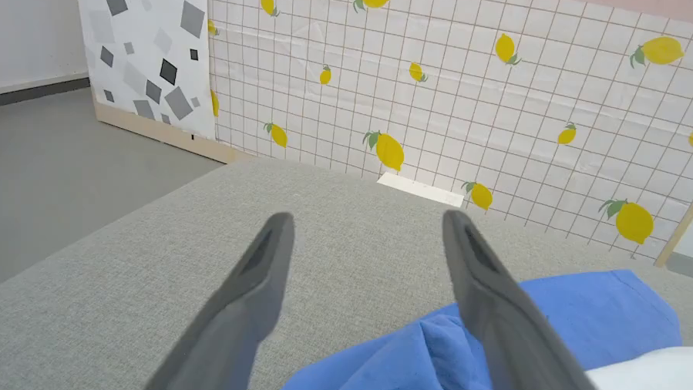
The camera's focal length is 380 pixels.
(1) Compute the norm of the vector from pixel (x=173, y=166) to pixel (x=507, y=233). [cm] Tell me briefly.
Solution: Best guess: 109.7 cm.
(2) Give me the direct distance from pixel (x=53, y=85) to pixel (x=491, y=288). [cm] Tell me briefly.
Solution: About 207.1 cm, straight-line.
(3) Which one is more in the foreground, pixel (x=53, y=85) or pixel (x=491, y=149)? Tell me briefly.
Solution: Pixel (x=491, y=149) is closer to the camera.
